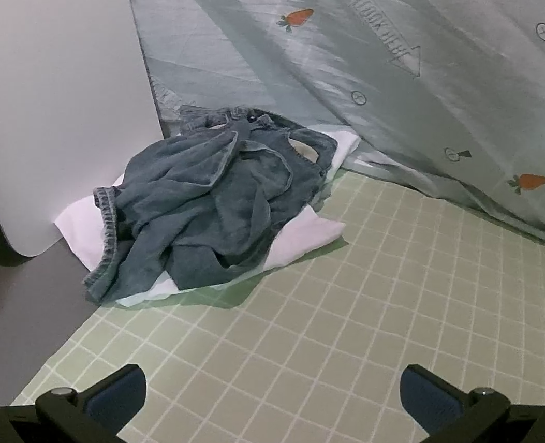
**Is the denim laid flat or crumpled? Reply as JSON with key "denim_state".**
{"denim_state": "crumpled"}

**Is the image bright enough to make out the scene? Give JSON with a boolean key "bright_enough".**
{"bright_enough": true}

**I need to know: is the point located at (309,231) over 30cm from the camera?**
yes

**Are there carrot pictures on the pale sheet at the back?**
Yes, orange carrots.

